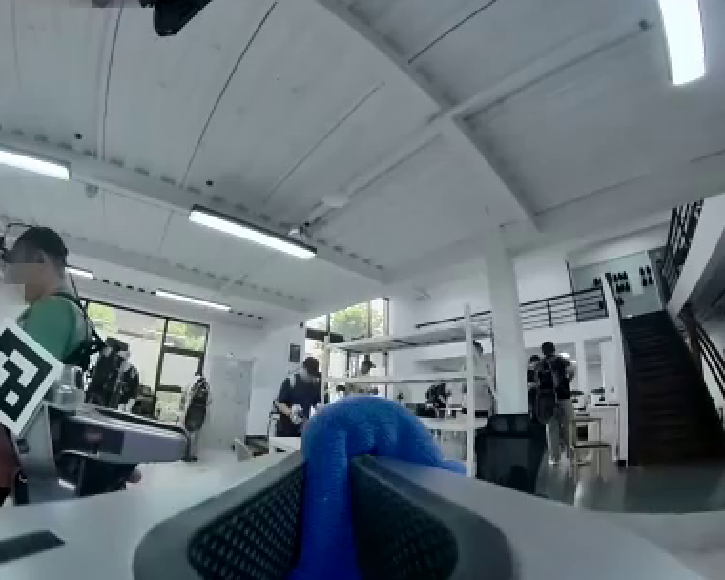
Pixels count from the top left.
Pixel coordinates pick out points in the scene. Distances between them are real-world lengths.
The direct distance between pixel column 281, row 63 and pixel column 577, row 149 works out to two hundred seven centimetres.
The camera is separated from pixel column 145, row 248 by three hundred twenty-seven centimetres.
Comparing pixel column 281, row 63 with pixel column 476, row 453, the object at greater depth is pixel column 476, row 453.
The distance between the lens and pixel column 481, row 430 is two hundred seven centimetres.
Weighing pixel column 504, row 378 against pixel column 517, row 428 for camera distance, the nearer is pixel column 517, row 428.
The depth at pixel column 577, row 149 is one hundred eighty-one centimetres.
